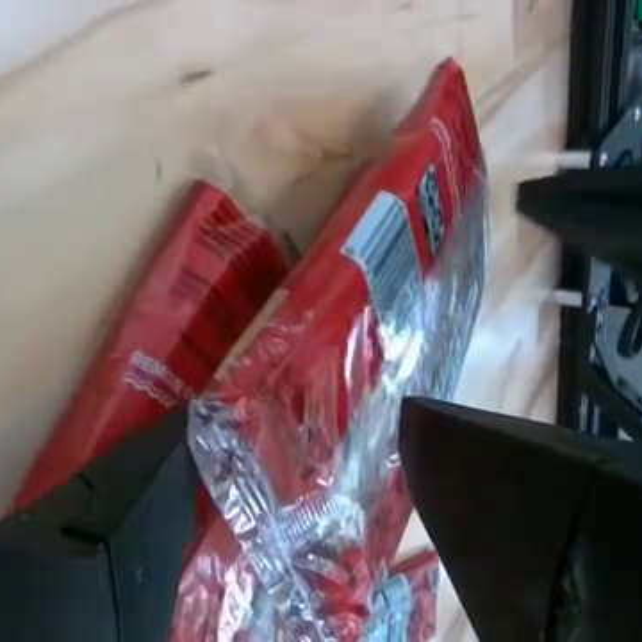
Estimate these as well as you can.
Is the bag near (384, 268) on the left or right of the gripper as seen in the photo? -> That's right.
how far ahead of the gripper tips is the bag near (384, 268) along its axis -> That'd be 5.9 centimetres.
